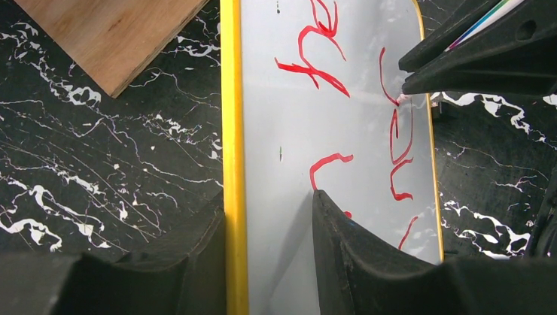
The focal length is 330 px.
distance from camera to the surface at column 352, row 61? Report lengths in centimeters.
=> 19.4 centimeters
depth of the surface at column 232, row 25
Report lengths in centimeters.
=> 11.9 centimeters
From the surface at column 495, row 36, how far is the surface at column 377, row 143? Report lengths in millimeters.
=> 86 millimeters
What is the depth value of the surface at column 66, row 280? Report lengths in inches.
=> 1.3 inches
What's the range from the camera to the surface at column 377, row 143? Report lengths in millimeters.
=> 213 millimeters
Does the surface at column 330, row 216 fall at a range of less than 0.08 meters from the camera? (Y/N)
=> N
